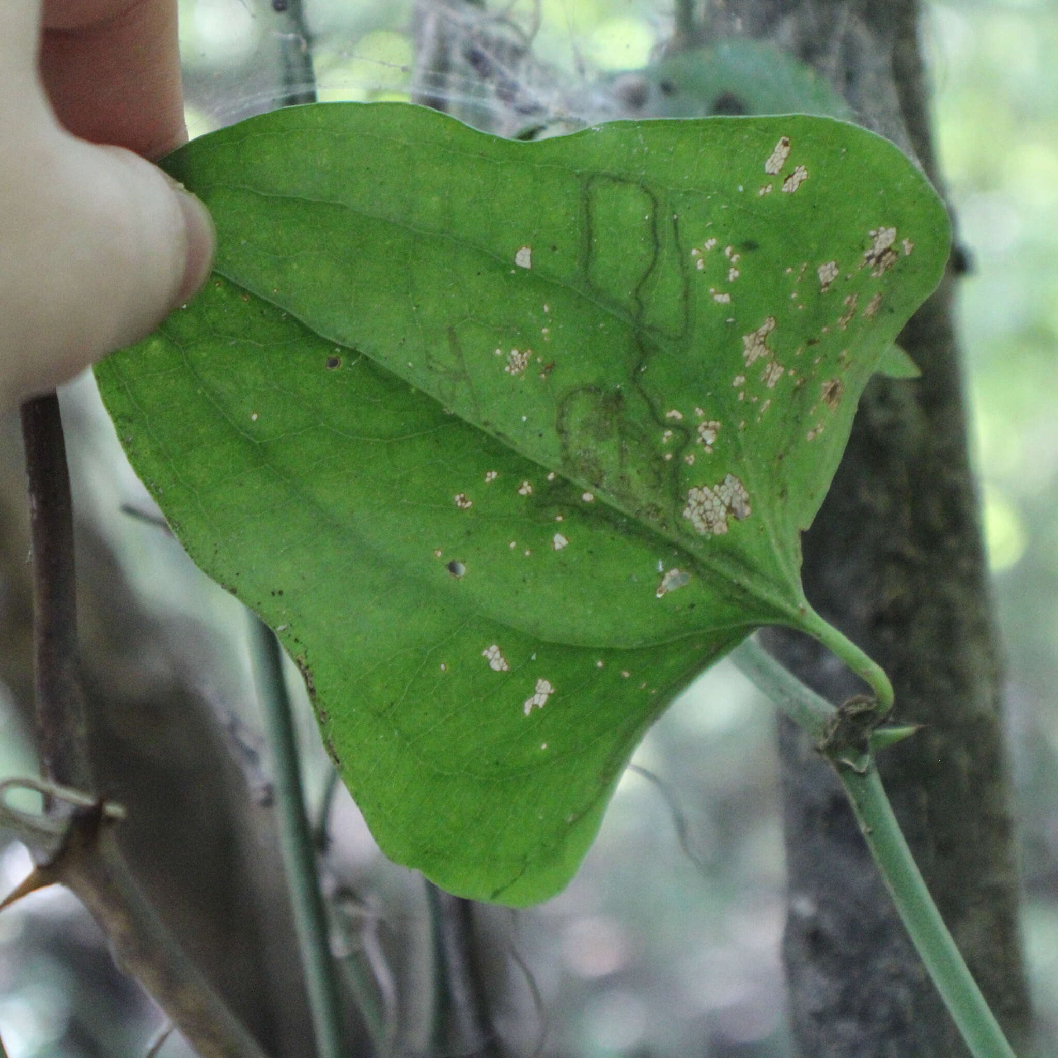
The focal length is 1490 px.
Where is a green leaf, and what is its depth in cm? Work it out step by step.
Position in the image: (516, 434)
Edge pixels: (307, 681), (796, 117)
Size in the image = √((796 - 307)² + (681 - 117)²) = 746 px
Real size ≈ 9.1 cm
Distance = focal length × real size / size in the image = 1490 × 9.1 / 746 = 18.2 cm
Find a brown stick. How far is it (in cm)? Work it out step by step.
Position in the image: (54, 600)
Edge pixels: (41, 397), (67, 784)
Size in the image = √((67 - 41)² + (784 - 397)²) = 388 px
Real size ≈ 4.8 cm
Distance = focal length × real size / size in the image = 1490 × 4.8 / 388 = 18.4 cm
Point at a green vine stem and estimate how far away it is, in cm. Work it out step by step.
Position in the image: (851, 658)
Edge pixels: (805, 612), (892, 707)
Size in the image = √((892 - 805)² + (707 - 612)²) = 129 px
Real size ≈ 1.5 cm
Distance = focal length × real size / size in the image = 1490 × 1.5 / 129 = 17.3 cm
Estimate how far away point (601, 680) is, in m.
0.191
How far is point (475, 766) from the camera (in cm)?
19.3
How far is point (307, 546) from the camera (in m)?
0.184
